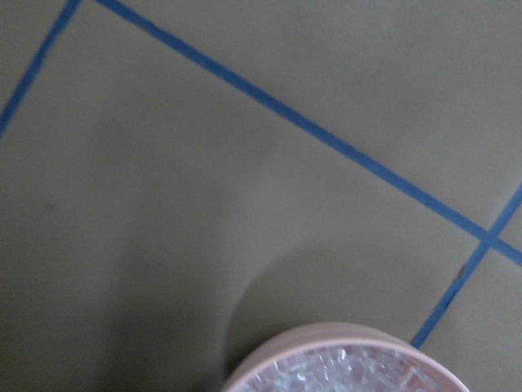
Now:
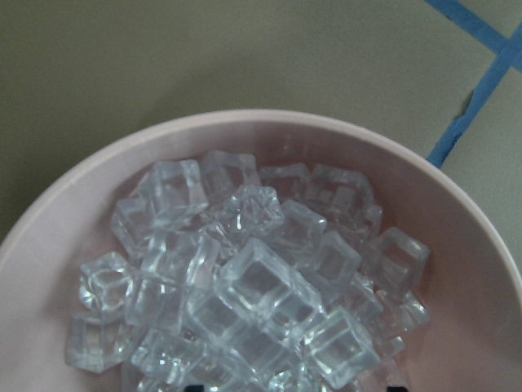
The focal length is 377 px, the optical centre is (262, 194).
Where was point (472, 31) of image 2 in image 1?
[464, 227]
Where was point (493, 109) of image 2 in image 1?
[479, 274]
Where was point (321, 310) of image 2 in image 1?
out of view
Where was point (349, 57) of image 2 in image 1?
[384, 245]
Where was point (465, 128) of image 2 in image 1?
[461, 286]
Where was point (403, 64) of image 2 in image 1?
[419, 248]
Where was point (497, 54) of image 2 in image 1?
[481, 240]
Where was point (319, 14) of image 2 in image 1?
[365, 219]
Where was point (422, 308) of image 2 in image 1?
out of view
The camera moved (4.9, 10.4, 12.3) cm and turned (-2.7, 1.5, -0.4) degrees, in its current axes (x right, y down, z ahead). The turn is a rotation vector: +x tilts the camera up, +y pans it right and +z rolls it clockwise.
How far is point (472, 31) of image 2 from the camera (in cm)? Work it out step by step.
In image 1: (464, 227)
Lens distortion: small
Corrected for the turn = (464, 227) rotated by (2.7, -1.5, 0.4) degrees = (451, 210)
Shift in y = 210 − 31 = 179 px
Pixels from centre = 210 − 194 = 16 px
Depth = (focal length × move down − pixels from centre × move ahead) / shift = (377 × 10.4 − 16 × 12.3) / 179 = (3920.8 − 196.8) / 179 = 3724 / 179 = 20.8 cm
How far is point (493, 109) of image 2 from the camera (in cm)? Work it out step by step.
In image 1: (479, 274)
Lens distortion: small
Corrected for the turn = (479, 274) rotated by (2.7, -1.5, 0.4) degrees = (464, 256)
Shift in y = 256 − 109 = 147 px
Pixels from centre = 256 − 194 = 62 px
Depth = (focal length × move down − pixels from centre × move ahead) / shift = (377 × 10.4 − 62 × 12.3) / 147 = (3920.8 − 762.6) / 147 = 3158.2 / 147 = 21.5 cm
